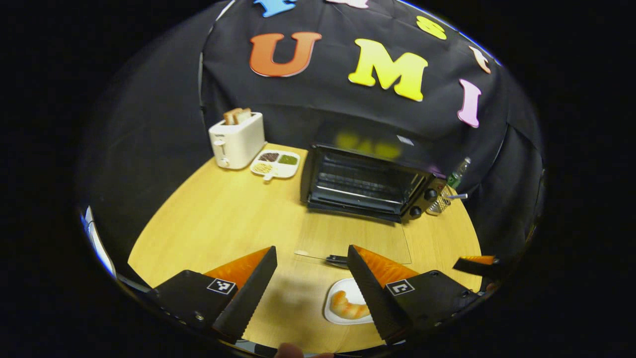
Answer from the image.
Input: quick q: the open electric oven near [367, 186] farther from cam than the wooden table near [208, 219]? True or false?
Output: true
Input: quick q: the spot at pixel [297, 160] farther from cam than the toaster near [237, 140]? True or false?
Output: true
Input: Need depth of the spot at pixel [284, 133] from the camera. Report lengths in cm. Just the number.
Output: 68.3
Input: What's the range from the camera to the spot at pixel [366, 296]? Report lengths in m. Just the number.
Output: 0.082
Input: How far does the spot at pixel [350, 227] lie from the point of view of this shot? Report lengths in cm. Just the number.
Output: 38.3
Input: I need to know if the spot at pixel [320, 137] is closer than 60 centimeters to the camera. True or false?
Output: true
